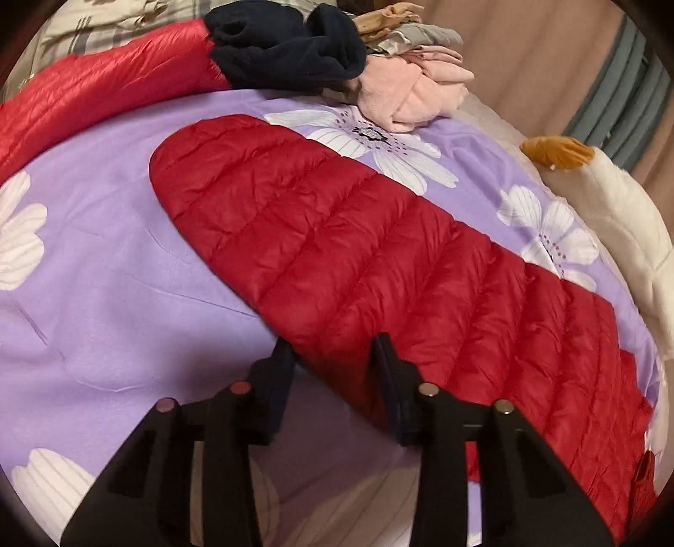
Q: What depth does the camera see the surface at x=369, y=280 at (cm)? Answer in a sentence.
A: Its depth is about 12.3 cm.
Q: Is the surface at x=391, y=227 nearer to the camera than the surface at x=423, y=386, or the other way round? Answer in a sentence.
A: The surface at x=423, y=386 is nearer.
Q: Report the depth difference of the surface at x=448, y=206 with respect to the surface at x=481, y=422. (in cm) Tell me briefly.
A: 17.9 cm behind.
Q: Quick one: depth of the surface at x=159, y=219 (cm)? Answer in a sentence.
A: It's roughly 12.6 cm from the lens.
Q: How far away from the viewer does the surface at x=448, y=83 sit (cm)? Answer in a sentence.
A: Its depth is about 33.5 cm.
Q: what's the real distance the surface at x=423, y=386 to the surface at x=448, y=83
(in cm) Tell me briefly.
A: Just about 48.9 cm.
